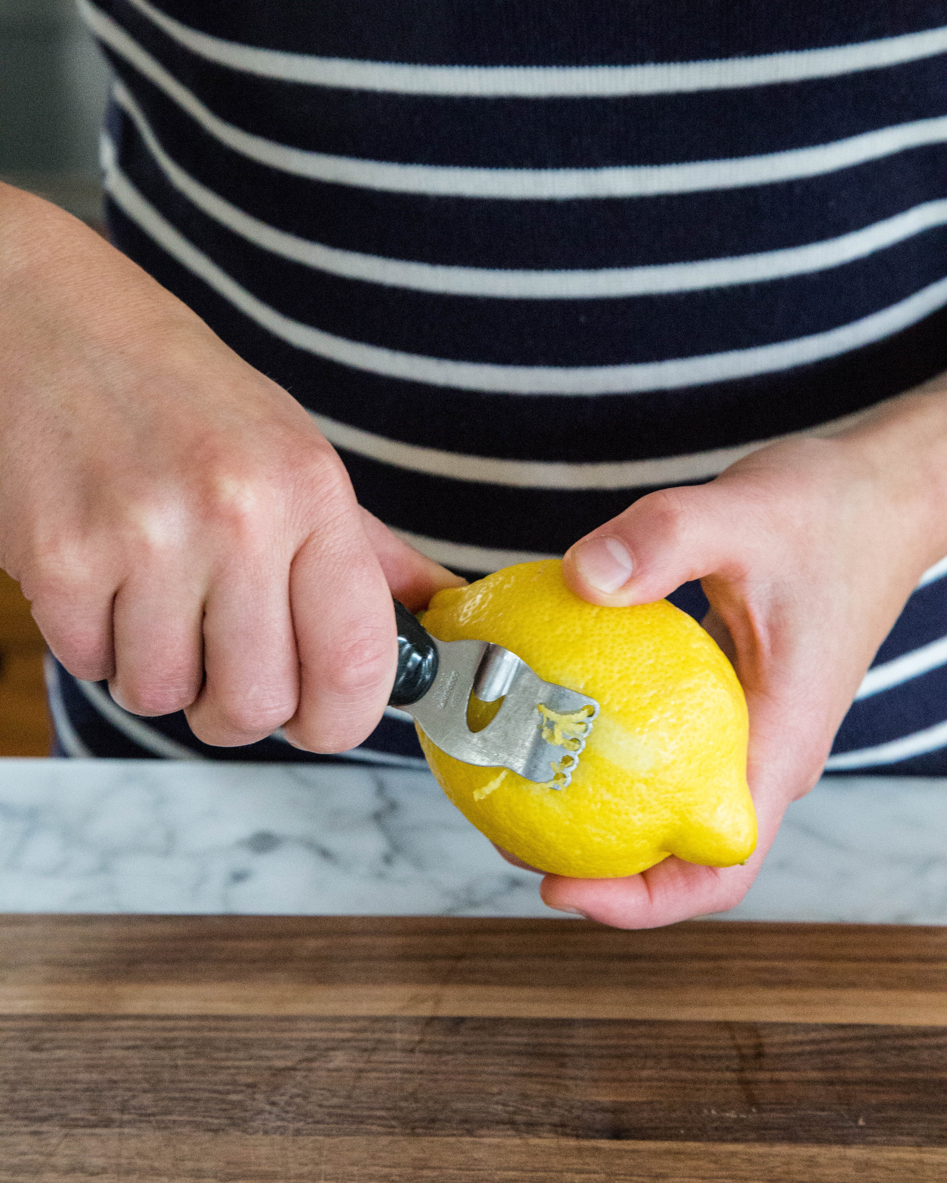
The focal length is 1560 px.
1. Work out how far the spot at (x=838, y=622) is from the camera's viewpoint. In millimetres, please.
about 379 millimetres
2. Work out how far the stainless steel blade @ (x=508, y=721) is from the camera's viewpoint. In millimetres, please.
about 335 millimetres
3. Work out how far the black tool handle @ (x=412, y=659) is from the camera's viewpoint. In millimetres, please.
about 343 millimetres
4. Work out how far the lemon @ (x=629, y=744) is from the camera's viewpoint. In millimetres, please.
about 336 millimetres
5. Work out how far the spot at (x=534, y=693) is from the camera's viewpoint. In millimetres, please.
about 334 millimetres
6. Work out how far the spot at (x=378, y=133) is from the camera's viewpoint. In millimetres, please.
about 397 millimetres
